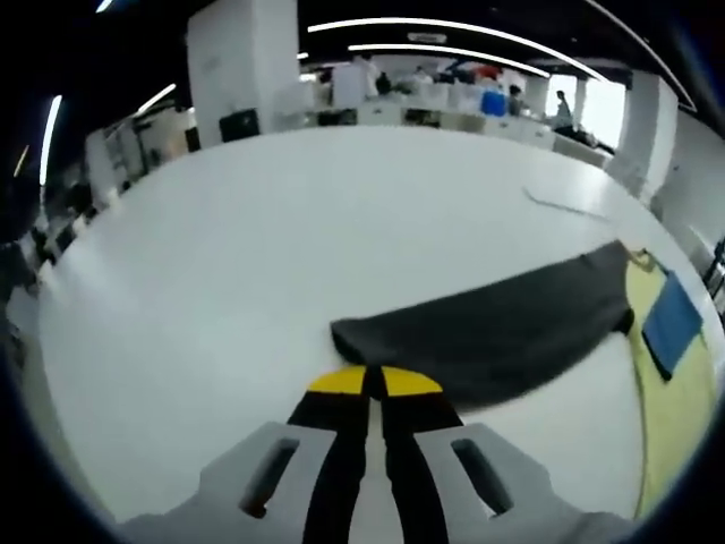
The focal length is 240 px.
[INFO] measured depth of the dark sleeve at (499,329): 16 centimeters.
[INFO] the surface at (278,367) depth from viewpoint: 15 centimeters.
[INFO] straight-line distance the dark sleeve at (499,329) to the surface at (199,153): 138 centimeters.
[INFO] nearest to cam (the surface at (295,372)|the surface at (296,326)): The surface at (295,372).
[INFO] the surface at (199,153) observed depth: 90 centimeters.
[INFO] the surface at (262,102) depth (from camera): 170 centimeters.
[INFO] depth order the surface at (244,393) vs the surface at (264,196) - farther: The surface at (264,196).
